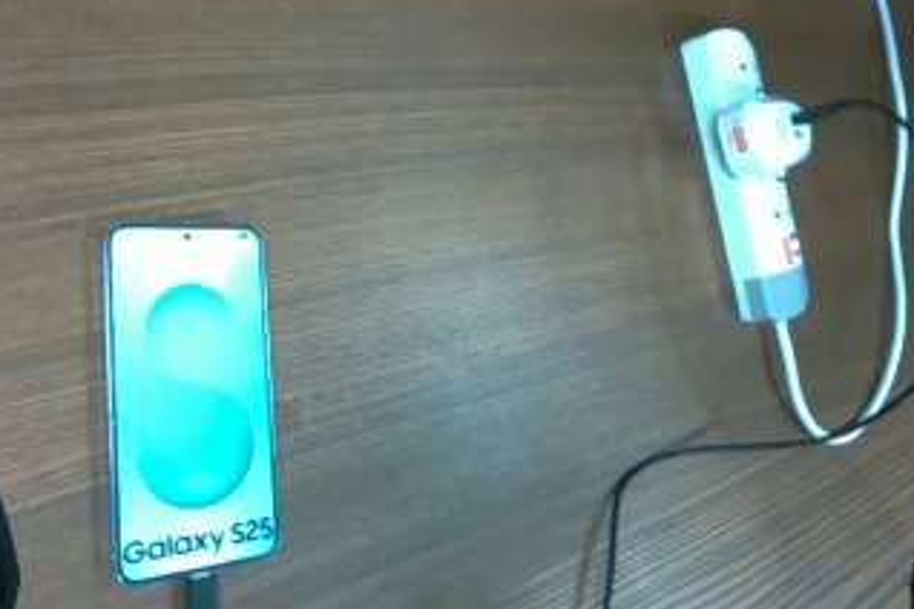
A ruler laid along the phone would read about 144 mm.
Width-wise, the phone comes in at 67 mm.
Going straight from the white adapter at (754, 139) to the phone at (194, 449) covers 396 mm.
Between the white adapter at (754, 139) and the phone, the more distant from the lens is the white adapter.
